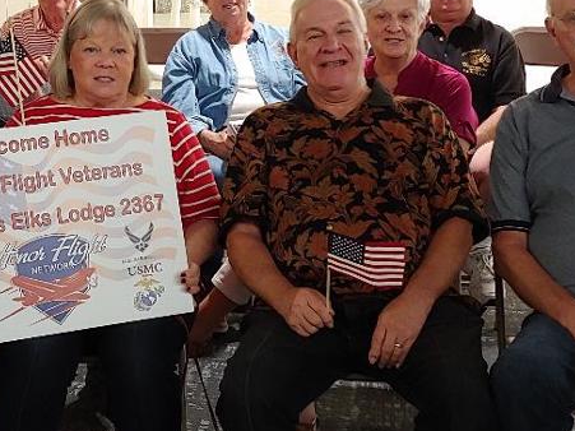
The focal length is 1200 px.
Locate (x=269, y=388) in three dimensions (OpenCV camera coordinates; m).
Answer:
(-0.04, 0.36, 2.52)

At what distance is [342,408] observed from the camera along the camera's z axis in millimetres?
3592

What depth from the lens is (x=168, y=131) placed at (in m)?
2.71

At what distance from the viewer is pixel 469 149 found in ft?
11.3

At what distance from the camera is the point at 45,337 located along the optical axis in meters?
2.55

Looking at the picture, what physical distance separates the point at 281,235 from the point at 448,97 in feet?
3.08

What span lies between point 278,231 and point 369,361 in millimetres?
353

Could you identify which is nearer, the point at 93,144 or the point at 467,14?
the point at 93,144

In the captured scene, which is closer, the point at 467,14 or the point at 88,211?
the point at 88,211

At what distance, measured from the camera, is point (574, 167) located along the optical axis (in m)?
2.67

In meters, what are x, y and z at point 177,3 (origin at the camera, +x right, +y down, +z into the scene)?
(-1.11, -2.15, 11.96)

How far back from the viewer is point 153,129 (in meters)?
2.57

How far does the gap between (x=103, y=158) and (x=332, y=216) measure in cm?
52

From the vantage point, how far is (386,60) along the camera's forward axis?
3.46 metres

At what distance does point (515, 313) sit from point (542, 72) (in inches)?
214

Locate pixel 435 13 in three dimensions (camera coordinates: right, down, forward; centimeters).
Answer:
(49, -67, 400)

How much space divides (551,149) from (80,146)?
1.04 metres

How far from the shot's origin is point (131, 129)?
2.56 meters

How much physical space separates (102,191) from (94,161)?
68mm

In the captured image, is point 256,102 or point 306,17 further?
point 256,102

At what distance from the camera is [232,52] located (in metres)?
4.13
